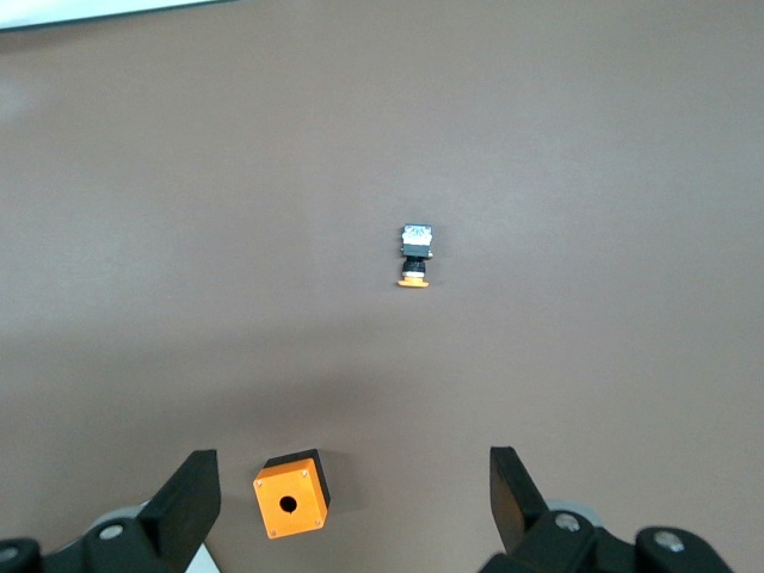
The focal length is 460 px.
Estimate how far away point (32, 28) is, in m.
0.600
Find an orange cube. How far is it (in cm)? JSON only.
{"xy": [290, 493], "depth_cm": 56.8}
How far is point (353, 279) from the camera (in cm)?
60.6
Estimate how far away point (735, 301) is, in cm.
58.5
